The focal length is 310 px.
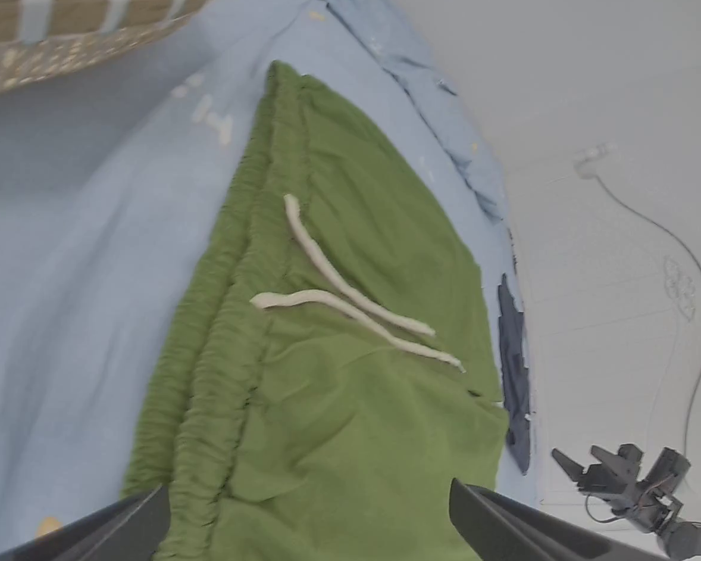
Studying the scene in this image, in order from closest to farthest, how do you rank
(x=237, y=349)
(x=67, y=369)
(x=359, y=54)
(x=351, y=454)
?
(x=67, y=369) → (x=237, y=349) → (x=351, y=454) → (x=359, y=54)

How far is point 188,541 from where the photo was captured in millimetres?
79

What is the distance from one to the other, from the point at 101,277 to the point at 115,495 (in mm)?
88

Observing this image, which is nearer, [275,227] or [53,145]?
[53,145]

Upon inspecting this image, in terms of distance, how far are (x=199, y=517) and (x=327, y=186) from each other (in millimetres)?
202

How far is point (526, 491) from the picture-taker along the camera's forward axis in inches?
23.98

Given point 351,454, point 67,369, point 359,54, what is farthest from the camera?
point 359,54

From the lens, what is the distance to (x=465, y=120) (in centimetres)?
78.9

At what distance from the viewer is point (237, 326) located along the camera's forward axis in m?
0.135

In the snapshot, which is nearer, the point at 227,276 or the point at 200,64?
the point at 227,276

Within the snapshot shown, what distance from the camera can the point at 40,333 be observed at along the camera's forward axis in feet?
0.252

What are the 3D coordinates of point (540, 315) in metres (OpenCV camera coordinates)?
(0.669, 0.101, 1.009)

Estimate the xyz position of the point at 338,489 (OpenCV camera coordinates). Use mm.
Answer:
(-4, 116, 148)

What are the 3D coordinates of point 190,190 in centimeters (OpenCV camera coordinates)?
(-8.2, -5.0, 14.9)

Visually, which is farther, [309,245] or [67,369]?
[309,245]

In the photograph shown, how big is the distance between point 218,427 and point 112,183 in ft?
0.394

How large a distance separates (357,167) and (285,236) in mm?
100

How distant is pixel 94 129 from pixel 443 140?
742 millimetres

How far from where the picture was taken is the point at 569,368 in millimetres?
855

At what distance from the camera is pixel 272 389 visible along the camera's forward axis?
0.458ft

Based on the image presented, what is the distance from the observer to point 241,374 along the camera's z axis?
0.127 metres

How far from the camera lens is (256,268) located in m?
0.156

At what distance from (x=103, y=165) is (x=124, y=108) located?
0.135 ft
